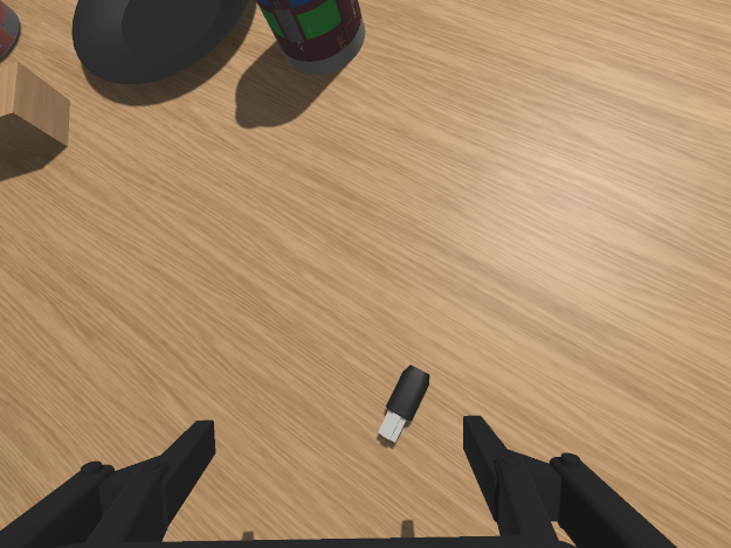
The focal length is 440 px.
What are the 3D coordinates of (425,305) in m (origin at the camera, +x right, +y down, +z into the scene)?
(0.038, 0.020, 0.281)

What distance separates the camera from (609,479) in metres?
0.235

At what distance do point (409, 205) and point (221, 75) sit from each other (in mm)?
206

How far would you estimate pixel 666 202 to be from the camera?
0.266 meters

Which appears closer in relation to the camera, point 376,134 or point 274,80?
point 376,134

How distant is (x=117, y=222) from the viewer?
352mm

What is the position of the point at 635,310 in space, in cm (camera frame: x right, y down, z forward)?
(15.7, 2.1, 25.4)

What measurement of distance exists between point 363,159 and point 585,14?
18.8cm

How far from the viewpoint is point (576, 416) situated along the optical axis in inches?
9.70

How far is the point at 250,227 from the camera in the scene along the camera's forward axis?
32.4cm

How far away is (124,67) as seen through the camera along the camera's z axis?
0.380 metres

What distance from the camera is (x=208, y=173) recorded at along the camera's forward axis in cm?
34.6

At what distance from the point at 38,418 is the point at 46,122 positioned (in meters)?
0.241

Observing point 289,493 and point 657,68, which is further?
point 657,68

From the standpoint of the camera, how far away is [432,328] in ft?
0.906

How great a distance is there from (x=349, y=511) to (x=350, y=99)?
0.284 meters

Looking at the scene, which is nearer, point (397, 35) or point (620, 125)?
point (620, 125)

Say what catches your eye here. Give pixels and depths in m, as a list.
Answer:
- plug [404,401]: 0.256 m
- cube [26,113]: 0.351 m
- plate [151,30]: 0.396 m
